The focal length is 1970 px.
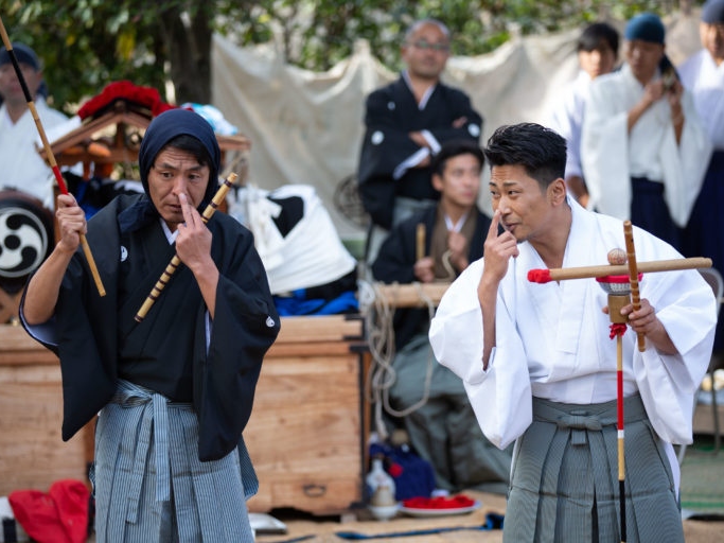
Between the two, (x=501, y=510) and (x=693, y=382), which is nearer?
(x=693, y=382)

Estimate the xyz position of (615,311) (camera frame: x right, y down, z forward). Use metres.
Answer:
(0.66, 0.10, 5.11)

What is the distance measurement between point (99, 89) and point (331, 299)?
5152 mm

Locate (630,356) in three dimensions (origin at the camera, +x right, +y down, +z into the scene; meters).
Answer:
(0.75, 0.24, 5.52)

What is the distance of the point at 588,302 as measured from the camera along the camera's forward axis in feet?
18.0

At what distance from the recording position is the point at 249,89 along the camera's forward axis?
14.8 metres

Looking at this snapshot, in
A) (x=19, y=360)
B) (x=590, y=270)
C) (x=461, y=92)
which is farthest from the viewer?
(x=461, y=92)

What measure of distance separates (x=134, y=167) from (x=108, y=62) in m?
0.95

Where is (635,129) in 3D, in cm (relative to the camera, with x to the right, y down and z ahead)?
(168, -87, 1209)

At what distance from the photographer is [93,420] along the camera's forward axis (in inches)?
375

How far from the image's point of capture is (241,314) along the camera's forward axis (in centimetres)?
524

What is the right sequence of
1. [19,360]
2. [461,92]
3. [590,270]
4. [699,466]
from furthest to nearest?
[461,92], [699,466], [19,360], [590,270]

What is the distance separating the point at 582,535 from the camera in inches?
213

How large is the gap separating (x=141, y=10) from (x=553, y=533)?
839cm

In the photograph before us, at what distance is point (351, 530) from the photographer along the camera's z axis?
9367mm

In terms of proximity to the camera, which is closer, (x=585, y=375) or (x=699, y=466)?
(x=585, y=375)

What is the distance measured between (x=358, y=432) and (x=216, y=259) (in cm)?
423

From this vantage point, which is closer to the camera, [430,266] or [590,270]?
[590,270]

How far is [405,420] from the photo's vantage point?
1105 cm

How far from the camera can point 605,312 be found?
212 inches

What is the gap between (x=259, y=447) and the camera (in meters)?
9.44

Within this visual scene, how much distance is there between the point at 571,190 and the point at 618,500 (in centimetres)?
751

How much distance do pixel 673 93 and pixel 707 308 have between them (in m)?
6.88
